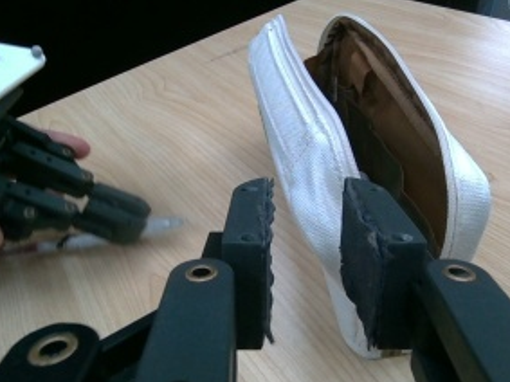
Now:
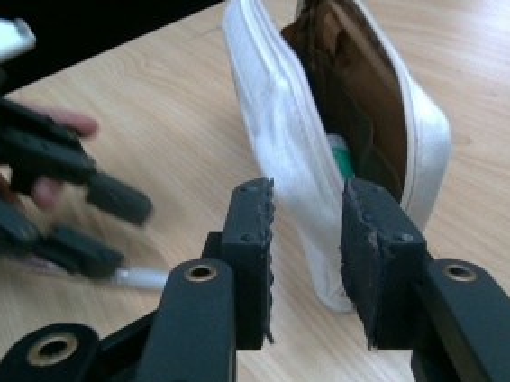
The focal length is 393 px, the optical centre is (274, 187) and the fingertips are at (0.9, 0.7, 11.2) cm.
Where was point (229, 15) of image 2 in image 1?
[256, 52]
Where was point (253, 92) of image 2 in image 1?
[287, 141]
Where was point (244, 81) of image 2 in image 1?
[276, 126]
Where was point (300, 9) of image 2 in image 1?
[323, 43]
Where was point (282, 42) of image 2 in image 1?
[315, 88]
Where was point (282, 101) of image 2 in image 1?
[320, 156]
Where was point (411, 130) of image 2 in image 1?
[452, 188]
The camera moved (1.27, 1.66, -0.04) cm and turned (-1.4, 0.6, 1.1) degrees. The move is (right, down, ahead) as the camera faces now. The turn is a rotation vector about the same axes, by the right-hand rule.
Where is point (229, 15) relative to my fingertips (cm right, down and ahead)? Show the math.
In image 1: (256, 52)
Lens distortion: small
With the camera's turn undone = (256, 52) rotated by (1.4, -0.6, -1.1) degrees = (249, 42)
Parallax in y = 42 - 15 = 27 px
Pixels from centre = 42 - 187 = -145 px
Depth = (focal length × move down - pixels from centre × move ahead) / parallax = (393 × 1.66 - (-145) × (-0.04)) / 27 = (652.38 - 5.8) / 27 = 646.58 / 27 = 23.9 cm
Right of the camera = (x - centre x) × depth / focal length = (229 - 274) × 23.9 / 393 = -2.7 cm
Down from the camera = (y - centre y) × depth / focal length = (15 - 187) × 23.9 / 393 = -10.5 cm
From the fingertips = (right, down, depth) - fingertips = (-2.7, -10.5, 23.9) - (0.9, 0.7, 11.2) = (-3.6, -11.2, 12.7) cm
Would the fingertips close on that exact spot? no
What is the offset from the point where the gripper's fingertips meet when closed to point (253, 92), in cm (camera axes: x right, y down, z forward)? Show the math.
In image 1: (287, 141)
Lens distortion: small
With the camera's turn undone = (287, 141) rotated by (1.4, -0.6, -1.1) degrees = (282, 131)
Parallax in y = 131 - 92 = 39 px
Pixels from centre = 131 - 187 = -56 px
Depth = (focal length × move down - pixels from centre × move ahead) / parallax = (393 × 1.66 - (-56) × (-0.04)) / 39 = (652.38 - 2.24) / 39 = 650.14 / 39 = 16.7 cm
Right of the camera = (x - centre x) × depth / focal length = (253 - 274) × 16.7 / 393 = -0.9 cm
Down from the camera = (y - centre y) × depth / focal length = (92 - 187) × 16.7 / 393 = -4.0 cm
From the fingertips = (right, down, depth) - fingertips = (-0.9, -4.0, 16.7) - (0.9, 0.7, 11.2) = (-1.8, -4.7, 5.5) cm
Would the fingertips close on that exact spot? no
